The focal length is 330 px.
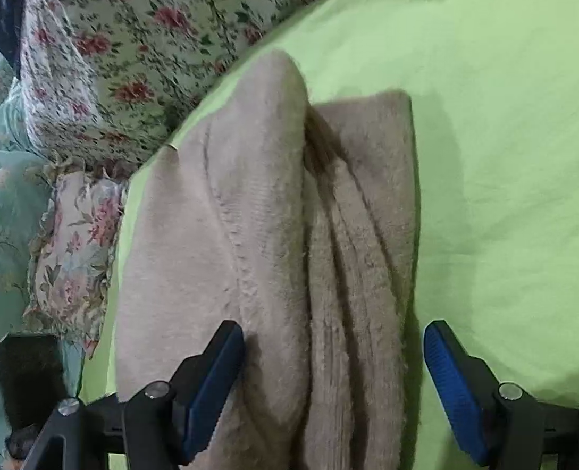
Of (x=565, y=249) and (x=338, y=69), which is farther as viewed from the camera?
(x=338, y=69)

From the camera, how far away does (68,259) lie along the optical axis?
598 millimetres

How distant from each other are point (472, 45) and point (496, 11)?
0.090 ft

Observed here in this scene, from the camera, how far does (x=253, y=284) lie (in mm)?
115

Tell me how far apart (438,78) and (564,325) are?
0.400 feet

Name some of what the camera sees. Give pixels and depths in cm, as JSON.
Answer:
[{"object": "garment", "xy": [293, 295], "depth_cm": 10.6}, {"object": "green sheet", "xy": [575, 131], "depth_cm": 7.6}, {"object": "floral quilt", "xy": [165, 8], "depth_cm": 26.2}]

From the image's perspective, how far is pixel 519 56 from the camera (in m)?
0.099

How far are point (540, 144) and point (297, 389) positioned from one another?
4.69 inches

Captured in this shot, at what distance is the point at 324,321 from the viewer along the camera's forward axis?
0.104 metres

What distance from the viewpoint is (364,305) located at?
108mm

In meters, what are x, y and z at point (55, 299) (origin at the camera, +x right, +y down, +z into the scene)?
(-0.551, 0.142, 0.604)

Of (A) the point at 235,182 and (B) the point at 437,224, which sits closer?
(B) the point at 437,224

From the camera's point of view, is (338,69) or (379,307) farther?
(338,69)

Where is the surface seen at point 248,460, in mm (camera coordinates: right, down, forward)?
(-16, 72, 87)

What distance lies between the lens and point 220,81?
35.1 cm

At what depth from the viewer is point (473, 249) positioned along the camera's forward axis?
0.102 metres

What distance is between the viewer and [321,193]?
0.421ft

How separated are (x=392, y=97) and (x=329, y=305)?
0.331 feet
